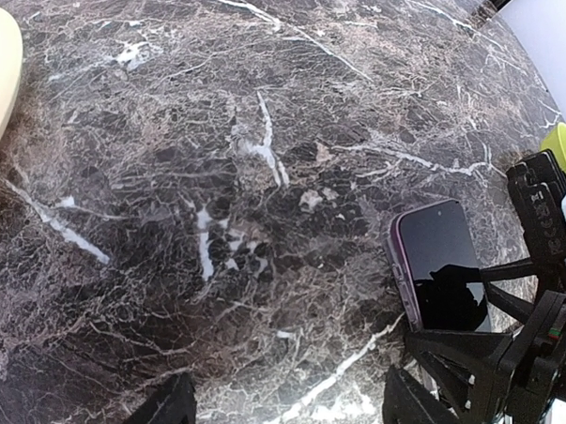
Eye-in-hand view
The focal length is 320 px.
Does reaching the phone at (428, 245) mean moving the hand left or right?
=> Hmm, right.
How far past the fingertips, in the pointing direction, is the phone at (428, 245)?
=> Still 11.9 cm.
